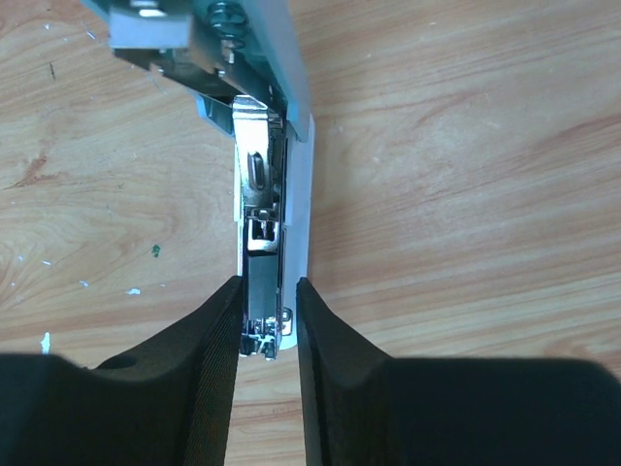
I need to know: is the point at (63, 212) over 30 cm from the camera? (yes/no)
no
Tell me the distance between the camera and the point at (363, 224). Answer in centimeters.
approximately 17.4 cm
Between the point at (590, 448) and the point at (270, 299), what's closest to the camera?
the point at (590, 448)
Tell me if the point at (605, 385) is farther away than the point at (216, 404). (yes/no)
no
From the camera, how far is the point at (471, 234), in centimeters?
approximately 17.0 cm
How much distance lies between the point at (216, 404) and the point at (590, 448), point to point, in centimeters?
approximately 7.9 cm
